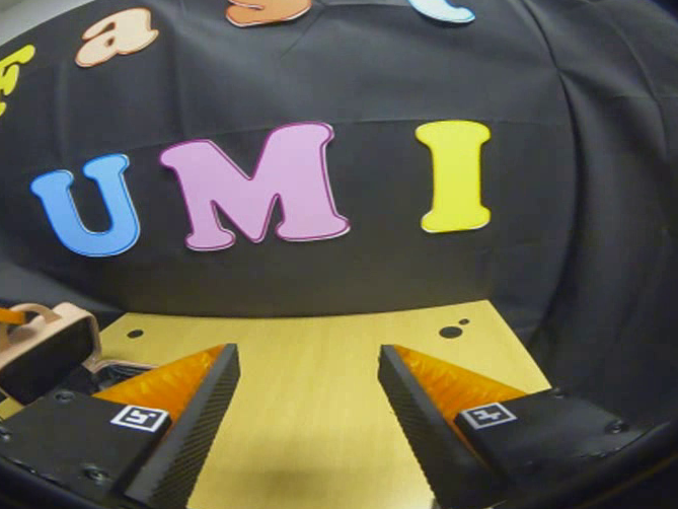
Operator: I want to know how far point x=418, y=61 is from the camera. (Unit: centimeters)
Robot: around 48.6 centimeters
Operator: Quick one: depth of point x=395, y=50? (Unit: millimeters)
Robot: around 474 millimeters
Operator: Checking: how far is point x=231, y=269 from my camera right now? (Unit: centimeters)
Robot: around 72.1 centimeters
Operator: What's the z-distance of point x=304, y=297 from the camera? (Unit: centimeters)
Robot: around 77.4 centimeters
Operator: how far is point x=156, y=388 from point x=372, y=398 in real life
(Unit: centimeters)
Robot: around 53.4 centimeters
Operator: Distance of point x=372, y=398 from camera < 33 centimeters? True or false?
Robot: false
